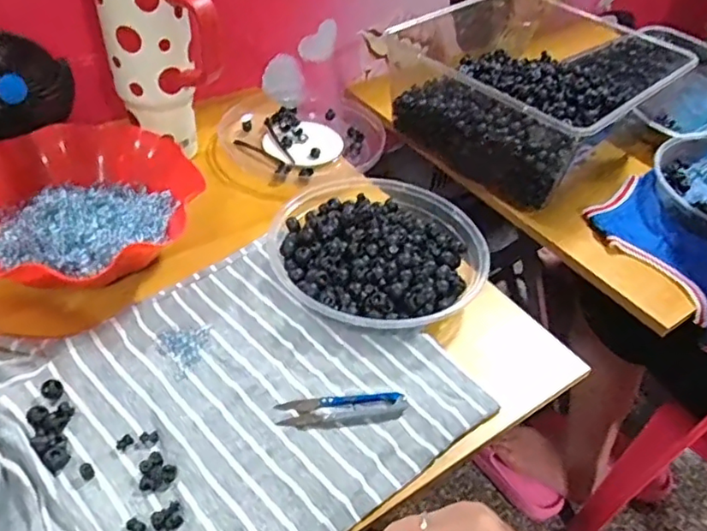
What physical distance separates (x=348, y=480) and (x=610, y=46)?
3.016ft

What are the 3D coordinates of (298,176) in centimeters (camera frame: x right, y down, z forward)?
(-6.3, -10.1, 68.0)

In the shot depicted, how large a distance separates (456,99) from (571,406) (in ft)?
1.667

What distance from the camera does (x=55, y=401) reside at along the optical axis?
44.4 centimetres

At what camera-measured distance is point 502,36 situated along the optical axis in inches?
40.67

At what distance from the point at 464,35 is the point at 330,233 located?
64.0 centimetres

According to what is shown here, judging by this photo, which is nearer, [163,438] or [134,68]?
[163,438]

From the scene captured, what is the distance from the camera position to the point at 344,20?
88.7 cm

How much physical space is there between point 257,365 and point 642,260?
479 millimetres

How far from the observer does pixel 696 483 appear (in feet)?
3.395

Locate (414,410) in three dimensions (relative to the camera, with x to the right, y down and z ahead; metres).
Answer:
(0.049, 0.117, 0.465)

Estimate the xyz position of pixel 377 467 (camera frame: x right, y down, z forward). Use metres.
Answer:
(0.018, 0.149, 0.426)

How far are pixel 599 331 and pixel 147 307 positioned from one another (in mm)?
649

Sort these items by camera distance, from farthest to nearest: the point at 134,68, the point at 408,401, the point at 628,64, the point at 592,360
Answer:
the point at 628,64 > the point at 592,360 > the point at 134,68 > the point at 408,401

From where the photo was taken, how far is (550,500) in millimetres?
949

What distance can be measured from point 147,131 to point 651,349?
68.5 centimetres

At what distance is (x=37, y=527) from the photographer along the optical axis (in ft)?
1.223

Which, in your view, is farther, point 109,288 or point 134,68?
point 134,68

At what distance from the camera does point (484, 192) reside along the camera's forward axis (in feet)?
2.539

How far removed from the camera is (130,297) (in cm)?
52.6

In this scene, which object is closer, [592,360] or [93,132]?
[93,132]

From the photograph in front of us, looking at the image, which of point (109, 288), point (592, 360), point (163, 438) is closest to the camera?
point (163, 438)

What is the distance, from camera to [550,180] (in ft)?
2.272
